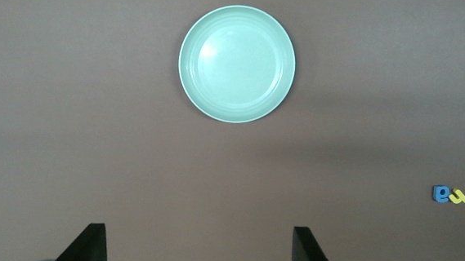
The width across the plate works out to 0.198 m.
